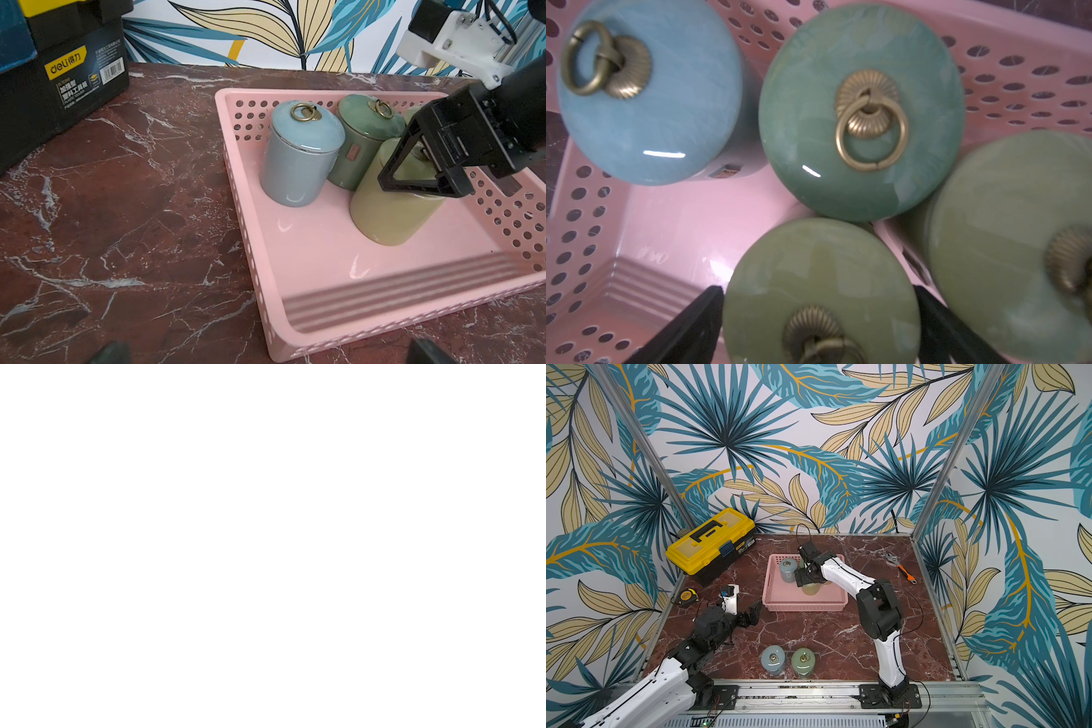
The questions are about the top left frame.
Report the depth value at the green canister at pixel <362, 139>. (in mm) 324 mm
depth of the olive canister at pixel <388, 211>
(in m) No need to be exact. 0.30 m
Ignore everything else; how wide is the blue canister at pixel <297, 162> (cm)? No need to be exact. 7 cm
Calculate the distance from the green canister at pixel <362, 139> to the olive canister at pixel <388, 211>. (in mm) 78 mm
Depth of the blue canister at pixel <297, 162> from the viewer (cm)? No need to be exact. 29 cm
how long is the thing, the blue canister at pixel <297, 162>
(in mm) 110 mm
